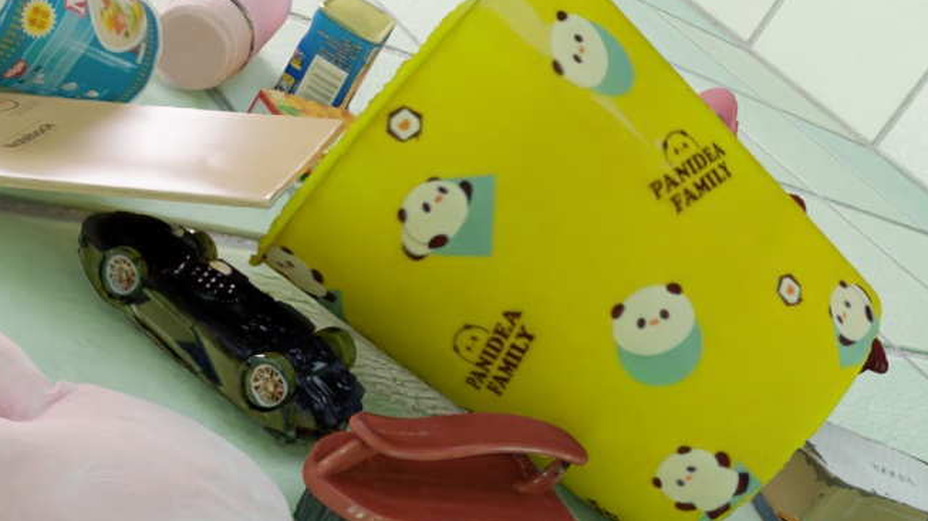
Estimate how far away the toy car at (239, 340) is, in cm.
60.8
